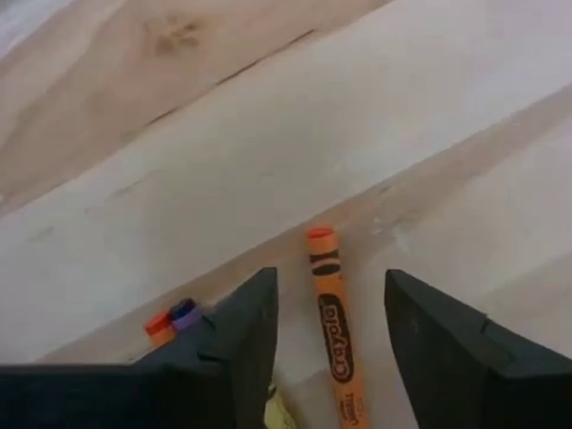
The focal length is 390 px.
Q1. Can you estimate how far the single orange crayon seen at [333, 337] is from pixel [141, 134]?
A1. 8.2 cm.

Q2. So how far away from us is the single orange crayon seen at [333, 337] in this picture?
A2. 11.4 cm.

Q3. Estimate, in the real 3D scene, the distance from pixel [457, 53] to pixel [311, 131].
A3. 4.7 cm.

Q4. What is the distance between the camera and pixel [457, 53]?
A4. 10.8 cm.

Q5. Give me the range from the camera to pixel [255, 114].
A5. 11.1 cm.

